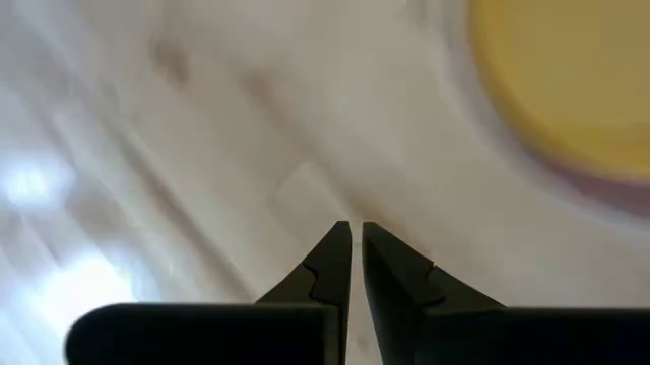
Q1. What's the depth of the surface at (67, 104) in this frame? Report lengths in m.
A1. around 0.253 metres

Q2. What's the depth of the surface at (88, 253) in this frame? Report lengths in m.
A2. around 0.263 metres

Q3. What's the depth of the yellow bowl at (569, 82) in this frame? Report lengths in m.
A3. around 0.138 metres

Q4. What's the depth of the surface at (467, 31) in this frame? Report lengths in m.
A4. around 0.165 metres

